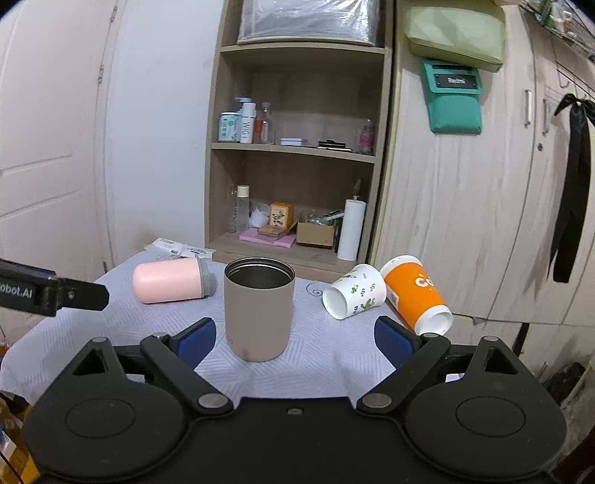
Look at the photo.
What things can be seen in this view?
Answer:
There are several cups and tumblers on a cloth-covered table, with a gripper in front and shelves, bottles, cabinet doors and hanging bags behind.
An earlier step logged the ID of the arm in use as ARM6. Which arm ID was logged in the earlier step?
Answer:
The arm ID logged was ARM6.
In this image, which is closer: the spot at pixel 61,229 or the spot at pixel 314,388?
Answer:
The spot at pixel 314,388
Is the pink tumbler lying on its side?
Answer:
Yes, the pink tumbler is lying on its side.
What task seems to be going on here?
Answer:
Picking up or sorting cups
